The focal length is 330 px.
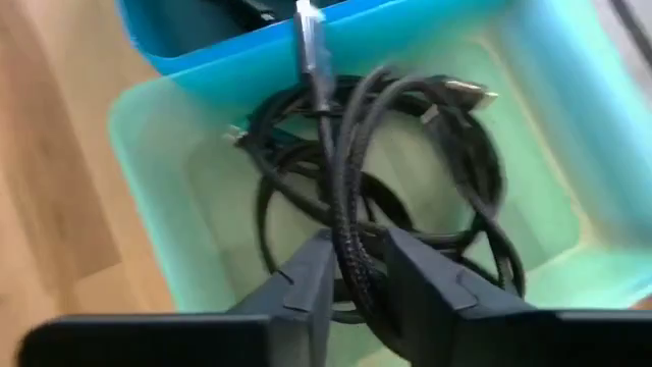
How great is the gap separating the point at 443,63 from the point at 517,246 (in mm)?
138

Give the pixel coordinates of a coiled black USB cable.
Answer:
[336, 164]

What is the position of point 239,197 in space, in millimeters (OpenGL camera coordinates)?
(-60, -9, -214)

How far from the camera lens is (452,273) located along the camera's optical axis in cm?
7.2

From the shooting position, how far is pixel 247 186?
215 mm

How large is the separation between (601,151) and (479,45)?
10.9cm

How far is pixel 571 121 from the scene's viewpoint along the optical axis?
0.711 feet

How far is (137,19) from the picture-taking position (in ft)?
0.54

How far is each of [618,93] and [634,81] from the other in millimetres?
113

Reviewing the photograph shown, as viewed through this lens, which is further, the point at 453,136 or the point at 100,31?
the point at 100,31

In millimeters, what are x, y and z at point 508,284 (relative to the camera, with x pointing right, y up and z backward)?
(80, -46, -150)

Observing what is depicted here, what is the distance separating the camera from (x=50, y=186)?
20.5 centimetres

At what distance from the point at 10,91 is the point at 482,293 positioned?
29.3cm

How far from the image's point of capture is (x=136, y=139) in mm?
161

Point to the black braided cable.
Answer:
(351, 250)

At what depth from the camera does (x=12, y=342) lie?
188mm

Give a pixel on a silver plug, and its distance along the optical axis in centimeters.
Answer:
(308, 42), 13.6 centimeters

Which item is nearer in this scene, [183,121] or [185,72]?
[185,72]

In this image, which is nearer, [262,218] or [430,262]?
[430,262]

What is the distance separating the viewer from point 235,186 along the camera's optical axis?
0.21m
